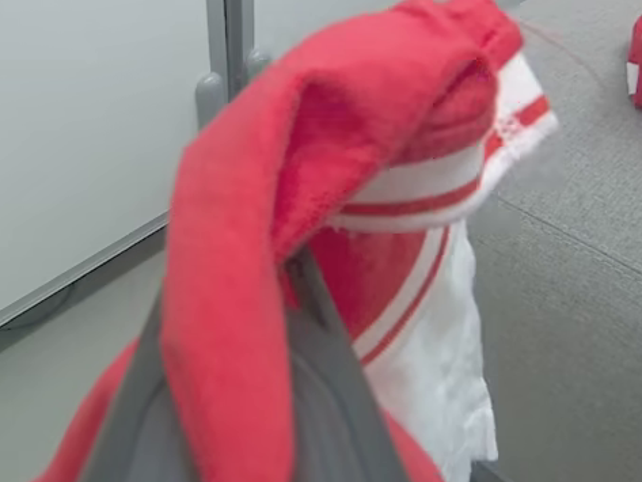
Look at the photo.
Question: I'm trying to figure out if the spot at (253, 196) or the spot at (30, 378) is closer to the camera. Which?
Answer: the spot at (253, 196)

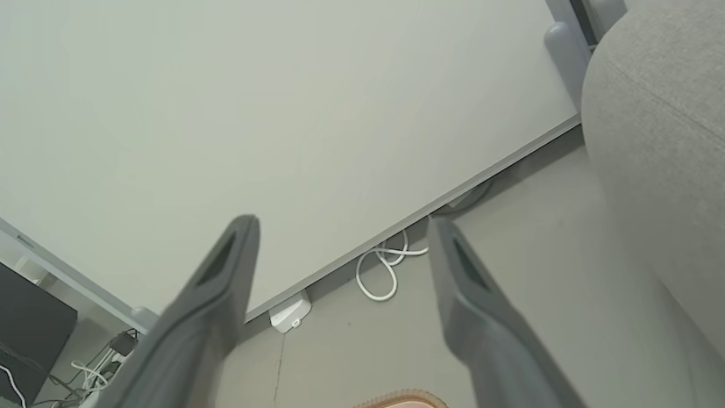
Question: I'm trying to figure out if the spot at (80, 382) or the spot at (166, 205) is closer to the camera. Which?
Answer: the spot at (166, 205)

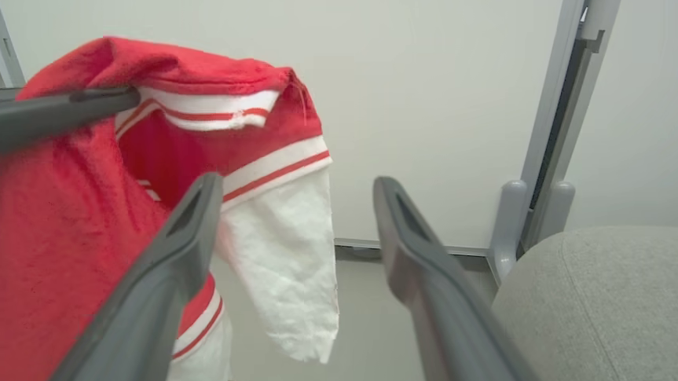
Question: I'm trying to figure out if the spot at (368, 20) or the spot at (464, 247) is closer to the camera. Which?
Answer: the spot at (368, 20)

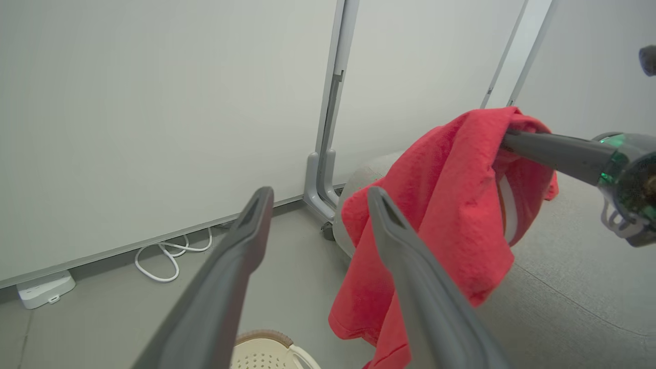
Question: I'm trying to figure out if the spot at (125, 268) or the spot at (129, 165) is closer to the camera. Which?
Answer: the spot at (129, 165)

